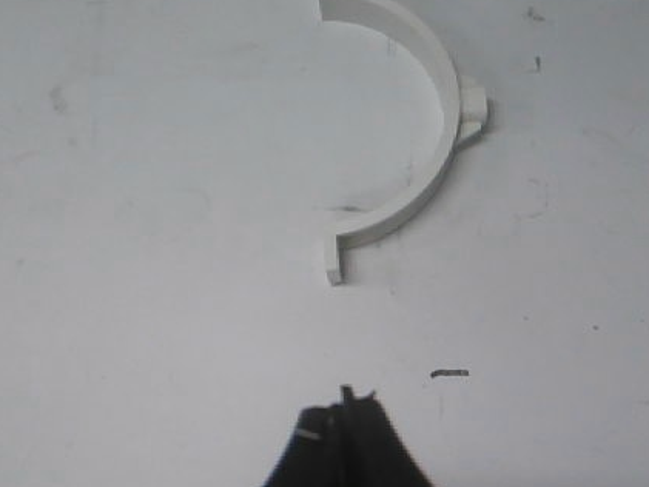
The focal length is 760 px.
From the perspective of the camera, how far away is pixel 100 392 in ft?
1.030

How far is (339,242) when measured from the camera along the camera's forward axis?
31.6cm

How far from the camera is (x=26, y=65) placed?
0.366 metres

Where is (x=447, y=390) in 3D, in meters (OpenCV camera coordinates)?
(0.049, 0.059, 0.303)

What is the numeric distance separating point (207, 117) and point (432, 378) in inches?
6.12

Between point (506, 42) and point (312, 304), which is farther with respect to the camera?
point (506, 42)

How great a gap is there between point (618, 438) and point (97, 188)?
0.796ft

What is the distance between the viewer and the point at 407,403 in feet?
0.994

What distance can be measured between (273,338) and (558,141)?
151 millimetres

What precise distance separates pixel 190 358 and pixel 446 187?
0.132 m

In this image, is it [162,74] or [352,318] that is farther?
[162,74]

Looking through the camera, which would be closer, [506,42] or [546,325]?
[546,325]

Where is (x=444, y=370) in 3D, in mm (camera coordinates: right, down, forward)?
(49, 51, 306)

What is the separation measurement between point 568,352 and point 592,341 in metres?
0.011

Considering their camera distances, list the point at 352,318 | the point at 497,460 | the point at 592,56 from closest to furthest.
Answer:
the point at 497,460, the point at 352,318, the point at 592,56

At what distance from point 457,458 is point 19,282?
7.83 inches

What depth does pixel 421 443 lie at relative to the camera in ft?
0.977

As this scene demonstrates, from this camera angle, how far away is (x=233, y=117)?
1.148 ft

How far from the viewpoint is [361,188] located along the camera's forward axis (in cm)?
33.5

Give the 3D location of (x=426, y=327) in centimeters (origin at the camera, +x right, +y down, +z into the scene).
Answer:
(4.2, 3.5, 31.2)

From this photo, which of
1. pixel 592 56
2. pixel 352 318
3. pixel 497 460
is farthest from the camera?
pixel 592 56

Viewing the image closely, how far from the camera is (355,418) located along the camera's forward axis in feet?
0.354

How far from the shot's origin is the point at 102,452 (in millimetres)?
306
